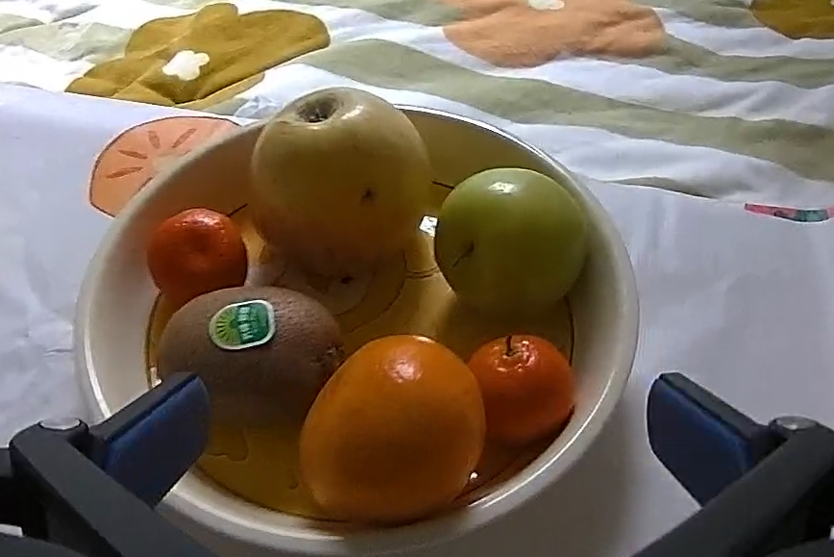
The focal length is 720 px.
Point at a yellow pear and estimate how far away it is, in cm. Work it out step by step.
Location: (342, 189)
Opposite edges: (301, 265), (375, 96)
Apparent size = √((375 - 301)² + (265 - 96)²) = 184 px
Physical size ≈ 7.0 cm
Distance from the camera = focal length · physical size / apparent size = 720 · 7.0 / 184 = 27.4 cm
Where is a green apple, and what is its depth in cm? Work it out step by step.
Location: (510, 241)
Opposite edges: (442, 203), (577, 282)
Apparent size = √((577 - 442)² + (282 - 203)²) = 156 px
Physical size ≈ 5.6 cm
Distance from the camera = focal length · physical size / apparent size = 720 · 5.6 / 156 = 25.8 cm
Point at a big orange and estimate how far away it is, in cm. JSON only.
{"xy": [395, 424], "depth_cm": 19.0}
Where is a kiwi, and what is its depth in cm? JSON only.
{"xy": [251, 342], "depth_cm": 21.7}
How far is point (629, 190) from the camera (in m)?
0.333
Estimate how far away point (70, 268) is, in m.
0.296
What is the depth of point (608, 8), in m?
0.808
